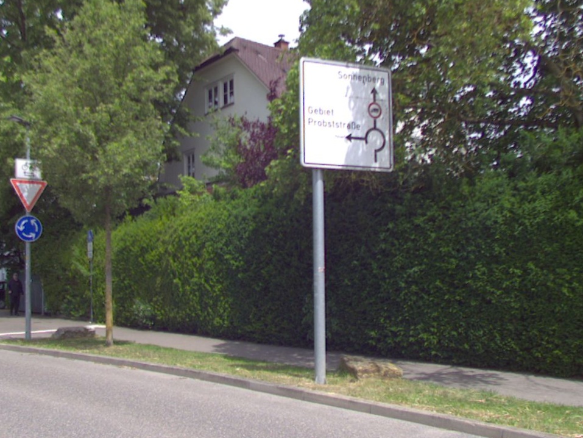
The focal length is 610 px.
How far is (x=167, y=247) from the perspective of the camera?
17.2m

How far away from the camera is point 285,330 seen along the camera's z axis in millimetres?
13716

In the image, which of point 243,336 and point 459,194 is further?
point 243,336

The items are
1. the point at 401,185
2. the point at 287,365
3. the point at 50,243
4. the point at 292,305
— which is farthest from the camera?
the point at 50,243

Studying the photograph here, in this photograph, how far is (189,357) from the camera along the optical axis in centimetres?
1180

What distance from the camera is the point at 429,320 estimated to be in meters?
11.3

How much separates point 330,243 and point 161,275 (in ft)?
21.6

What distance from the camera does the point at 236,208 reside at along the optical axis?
15.6 m

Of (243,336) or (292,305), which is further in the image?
(243,336)

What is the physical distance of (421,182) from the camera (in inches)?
491

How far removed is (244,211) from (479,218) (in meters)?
6.21

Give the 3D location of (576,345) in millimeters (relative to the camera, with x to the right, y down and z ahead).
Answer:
(4250, 1870, 9670)

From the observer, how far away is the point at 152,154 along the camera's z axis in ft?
40.1

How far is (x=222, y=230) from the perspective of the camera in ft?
50.9

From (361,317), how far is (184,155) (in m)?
17.5

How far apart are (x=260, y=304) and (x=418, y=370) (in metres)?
4.87

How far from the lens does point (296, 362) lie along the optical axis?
11.5 metres

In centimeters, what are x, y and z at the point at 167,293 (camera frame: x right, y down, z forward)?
(-356, 208, 1710)

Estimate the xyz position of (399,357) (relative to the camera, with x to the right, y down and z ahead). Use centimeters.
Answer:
(204, 258, 1183)

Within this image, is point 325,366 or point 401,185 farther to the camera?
point 401,185

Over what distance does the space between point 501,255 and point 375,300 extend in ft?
8.29

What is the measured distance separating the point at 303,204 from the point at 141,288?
23.3 ft

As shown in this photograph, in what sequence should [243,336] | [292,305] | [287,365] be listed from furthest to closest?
[243,336]
[292,305]
[287,365]
